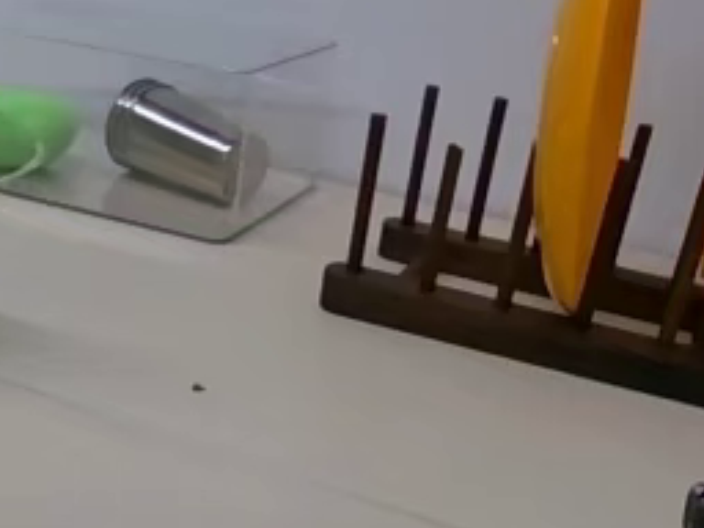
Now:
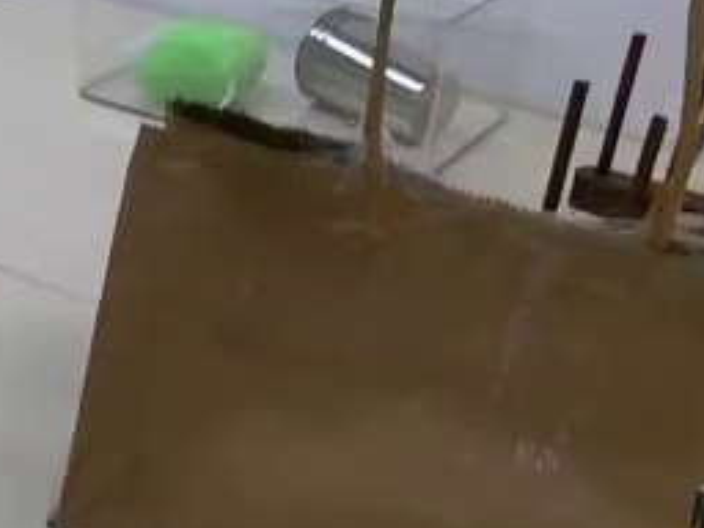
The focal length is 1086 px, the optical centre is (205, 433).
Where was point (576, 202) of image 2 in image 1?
[384, 252]
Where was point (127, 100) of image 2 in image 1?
out of view
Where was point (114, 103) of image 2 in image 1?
out of view
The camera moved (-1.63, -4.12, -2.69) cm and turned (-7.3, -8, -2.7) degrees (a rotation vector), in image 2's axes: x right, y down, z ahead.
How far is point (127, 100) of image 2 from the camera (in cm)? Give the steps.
In image 1: out of view, so can't triangulate
Depth ≈ 67.0 cm
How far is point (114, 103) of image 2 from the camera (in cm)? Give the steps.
In image 1: out of view, so can't triangulate
Depth ≈ 67.2 cm
